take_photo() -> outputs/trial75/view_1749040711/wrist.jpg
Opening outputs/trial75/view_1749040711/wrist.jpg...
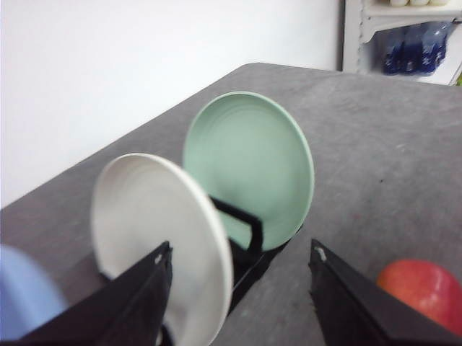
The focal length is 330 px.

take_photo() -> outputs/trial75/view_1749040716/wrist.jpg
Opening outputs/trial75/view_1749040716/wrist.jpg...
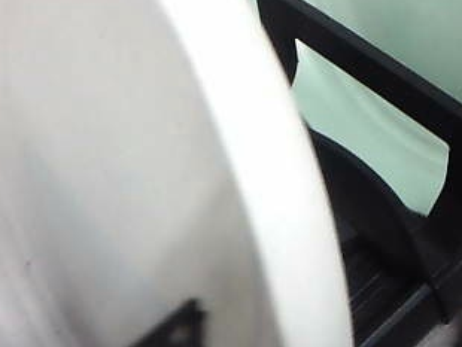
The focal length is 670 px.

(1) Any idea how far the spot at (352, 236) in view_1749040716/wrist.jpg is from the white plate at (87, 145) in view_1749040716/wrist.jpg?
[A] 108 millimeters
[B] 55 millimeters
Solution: [A] 108 millimeters
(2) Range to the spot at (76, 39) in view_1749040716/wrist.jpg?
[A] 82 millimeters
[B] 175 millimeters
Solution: [B] 175 millimeters
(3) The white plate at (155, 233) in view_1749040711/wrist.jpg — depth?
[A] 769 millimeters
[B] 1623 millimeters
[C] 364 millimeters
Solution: [C] 364 millimeters
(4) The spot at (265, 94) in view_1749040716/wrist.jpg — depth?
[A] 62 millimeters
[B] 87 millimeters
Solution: [B] 87 millimeters
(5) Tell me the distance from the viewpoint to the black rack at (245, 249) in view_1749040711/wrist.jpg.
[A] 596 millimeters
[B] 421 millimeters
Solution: [B] 421 millimeters
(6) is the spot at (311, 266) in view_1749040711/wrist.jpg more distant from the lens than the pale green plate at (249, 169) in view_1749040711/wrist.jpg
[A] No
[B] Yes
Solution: [A] No
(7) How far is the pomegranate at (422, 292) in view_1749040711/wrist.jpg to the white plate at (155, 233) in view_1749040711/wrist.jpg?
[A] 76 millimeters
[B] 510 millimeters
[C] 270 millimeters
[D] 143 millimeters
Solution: [C] 270 millimeters
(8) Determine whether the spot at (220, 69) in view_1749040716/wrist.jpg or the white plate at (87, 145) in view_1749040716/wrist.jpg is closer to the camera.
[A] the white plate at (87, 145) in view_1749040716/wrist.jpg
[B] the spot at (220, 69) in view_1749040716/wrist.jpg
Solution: [B] the spot at (220, 69) in view_1749040716/wrist.jpg
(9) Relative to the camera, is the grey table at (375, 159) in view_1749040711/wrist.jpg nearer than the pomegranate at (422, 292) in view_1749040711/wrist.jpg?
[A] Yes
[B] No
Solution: [B] No
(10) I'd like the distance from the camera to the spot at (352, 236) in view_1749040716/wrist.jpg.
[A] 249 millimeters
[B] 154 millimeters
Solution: [A] 249 millimeters
